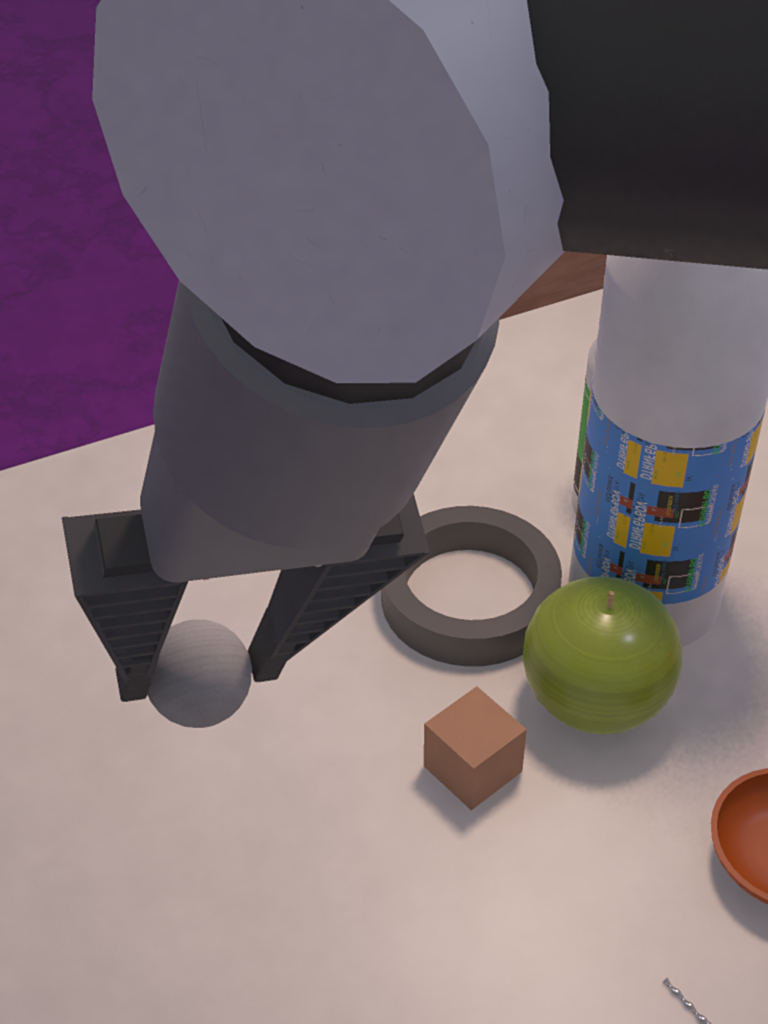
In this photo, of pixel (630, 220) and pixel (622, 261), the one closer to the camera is pixel (630, 220).
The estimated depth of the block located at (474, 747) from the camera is 75.3 centimeters.
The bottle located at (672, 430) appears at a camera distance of 72.7 centimeters.
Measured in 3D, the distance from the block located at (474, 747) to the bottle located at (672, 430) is 18.5 centimeters.
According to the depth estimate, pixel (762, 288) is 68.1 centimeters from the camera.
